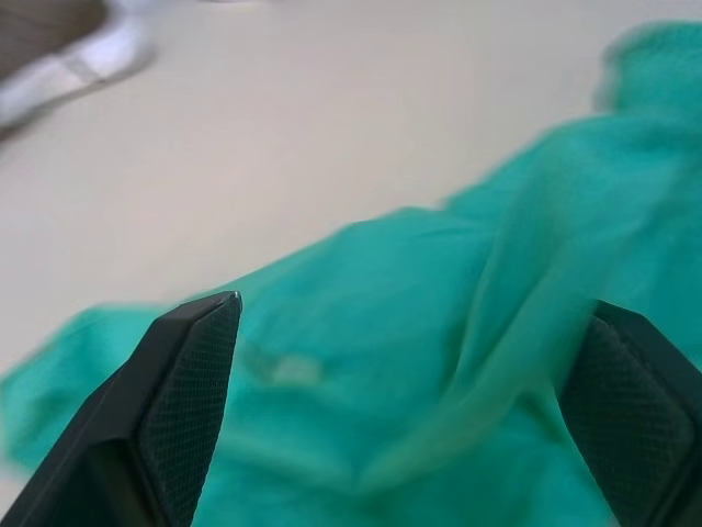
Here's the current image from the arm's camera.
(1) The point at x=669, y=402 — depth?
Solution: 6.2 centimetres
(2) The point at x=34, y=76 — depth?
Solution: 37.9 centimetres
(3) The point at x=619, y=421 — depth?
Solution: 7.3 centimetres
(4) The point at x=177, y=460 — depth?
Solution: 6.8 centimetres
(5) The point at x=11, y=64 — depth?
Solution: 36.9 centimetres
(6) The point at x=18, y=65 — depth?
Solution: 37.2 centimetres
